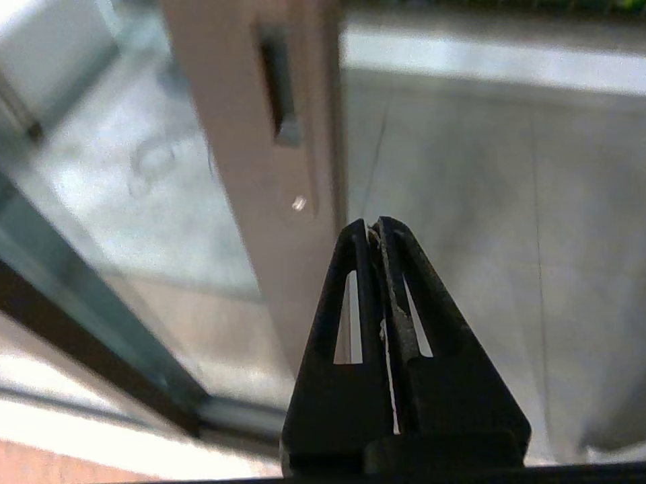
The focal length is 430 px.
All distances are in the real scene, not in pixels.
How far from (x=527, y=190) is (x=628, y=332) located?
1.813 feet

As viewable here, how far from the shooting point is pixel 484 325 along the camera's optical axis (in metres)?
1.257

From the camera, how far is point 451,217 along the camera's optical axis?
146.2 cm

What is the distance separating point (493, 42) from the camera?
1714 millimetres

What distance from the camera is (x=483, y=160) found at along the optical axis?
156.4cm

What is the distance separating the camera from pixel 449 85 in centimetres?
177.2

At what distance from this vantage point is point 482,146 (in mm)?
1595

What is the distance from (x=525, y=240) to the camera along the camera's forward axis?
1.386 metres

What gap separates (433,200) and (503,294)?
15.91 inches

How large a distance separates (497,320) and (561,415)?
296 millimetres

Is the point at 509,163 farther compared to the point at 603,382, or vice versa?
the point at 509,163

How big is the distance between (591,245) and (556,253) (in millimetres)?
119

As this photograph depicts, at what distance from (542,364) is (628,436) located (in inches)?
10.12

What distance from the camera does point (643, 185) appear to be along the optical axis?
1.433 metres

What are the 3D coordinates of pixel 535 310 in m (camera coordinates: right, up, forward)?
(0.637, -0.208, 1.259)

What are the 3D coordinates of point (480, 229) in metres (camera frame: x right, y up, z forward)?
(0.529, 0.041, 1.427)

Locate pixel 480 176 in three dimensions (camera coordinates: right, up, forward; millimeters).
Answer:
(566, 236, 1533)

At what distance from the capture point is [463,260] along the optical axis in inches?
54.15

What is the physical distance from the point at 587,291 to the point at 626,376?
0.260m
